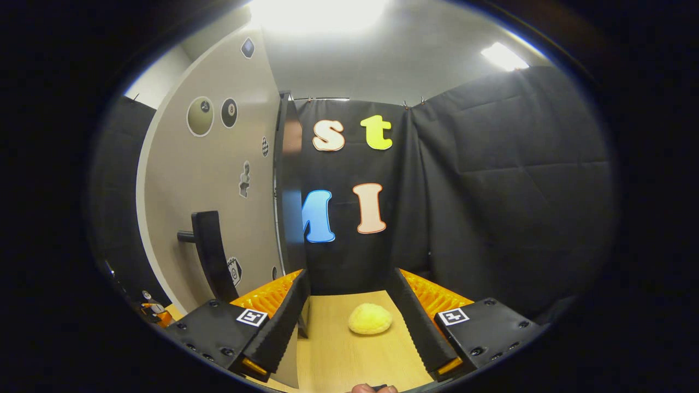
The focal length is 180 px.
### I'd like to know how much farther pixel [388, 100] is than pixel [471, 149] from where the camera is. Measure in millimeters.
532 millimetres

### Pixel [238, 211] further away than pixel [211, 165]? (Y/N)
Y

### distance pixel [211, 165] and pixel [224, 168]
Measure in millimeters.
28 millimetres

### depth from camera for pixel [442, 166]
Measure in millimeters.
798 millimetres

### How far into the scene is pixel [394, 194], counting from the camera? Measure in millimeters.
956 millimetres

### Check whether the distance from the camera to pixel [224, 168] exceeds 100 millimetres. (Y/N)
Y

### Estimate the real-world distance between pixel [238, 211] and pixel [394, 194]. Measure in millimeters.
859 millimetres

